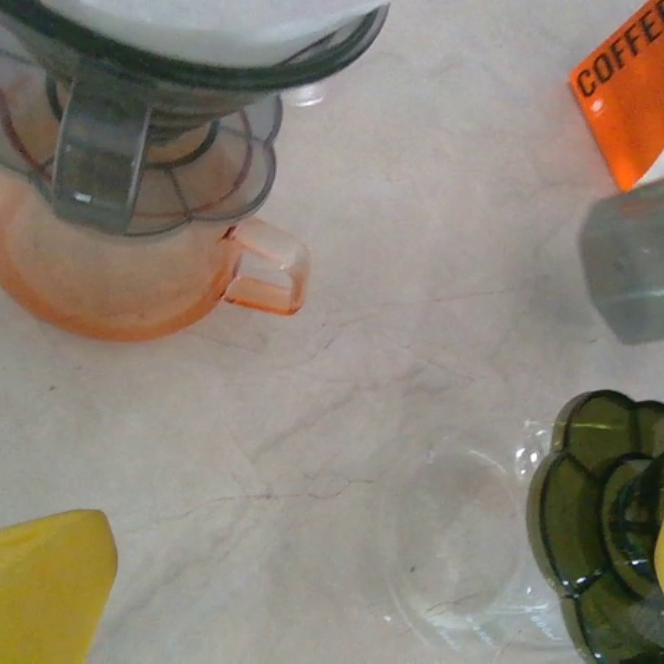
If the gripper travels 80 millimeters the way it's pointing, do its fingertips pass the point level with the green dripper seen at (638,533)? Answer yes or no.
yes
To get to the green dripper seen at (638,533), must the orange cup seen at (98,270) move right or left in the picture?
right
hey, is the gripper to the right of the orange coffee bag seen at (638,83) right now? Answer yes or no.
no
Does moving the gripper forward 600 millimeters result in the fingertips passing the orange coffee bag seen at (638,83)? Answer yes or no.
yes
How does the orange cup seen at (98,270) compare with the orange coffee bag seen at (638,83) in distance from the camera? Answer closer or farther.
closer
Starting at the orange coffee bag seen at (638,83) in the picture, would you move down or up to reach the green dripper seen at (638,533)?
down
